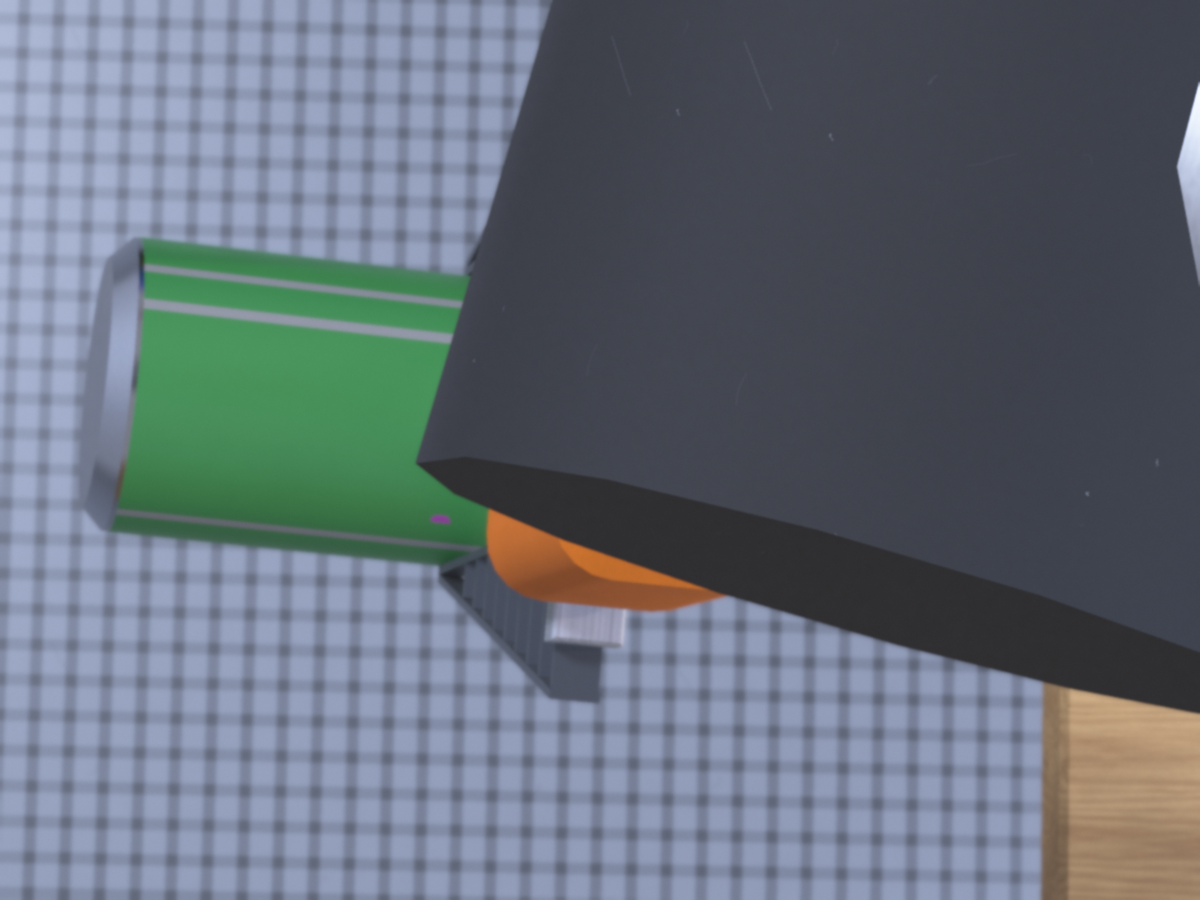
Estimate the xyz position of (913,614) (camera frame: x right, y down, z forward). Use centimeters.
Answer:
(3.3, 1.8, 41.8)

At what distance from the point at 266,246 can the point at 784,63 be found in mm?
1309

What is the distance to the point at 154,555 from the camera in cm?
165.8

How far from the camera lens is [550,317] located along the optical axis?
386 millimetres

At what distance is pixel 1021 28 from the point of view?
1.216ft

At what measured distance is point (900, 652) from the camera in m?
1.671

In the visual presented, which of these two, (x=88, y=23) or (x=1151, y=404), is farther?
(x=88, y=23)

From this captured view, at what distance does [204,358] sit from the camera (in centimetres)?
67.7

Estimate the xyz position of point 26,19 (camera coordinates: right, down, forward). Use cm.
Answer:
(-24.6, -18.4, 167.9)

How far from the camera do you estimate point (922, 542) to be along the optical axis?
36.5cm

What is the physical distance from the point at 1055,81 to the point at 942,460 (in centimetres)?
3.8

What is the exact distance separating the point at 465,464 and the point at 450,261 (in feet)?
4.214

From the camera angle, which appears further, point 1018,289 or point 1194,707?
point 1194,707

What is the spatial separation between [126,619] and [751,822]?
0.912ft

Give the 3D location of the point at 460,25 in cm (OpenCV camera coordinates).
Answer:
(-6.0, -18.3, 168.9)

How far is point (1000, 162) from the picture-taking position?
369mm

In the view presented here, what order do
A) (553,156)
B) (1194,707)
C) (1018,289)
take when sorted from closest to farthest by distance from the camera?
(1018,289) → (553,156) → (1194,707)

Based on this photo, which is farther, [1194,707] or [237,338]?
[237,338]

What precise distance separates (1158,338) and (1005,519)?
0.076 feet

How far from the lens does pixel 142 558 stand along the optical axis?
165.8 cm

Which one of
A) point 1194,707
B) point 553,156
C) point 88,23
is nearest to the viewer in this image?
point 553,156

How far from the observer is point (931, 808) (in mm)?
1665
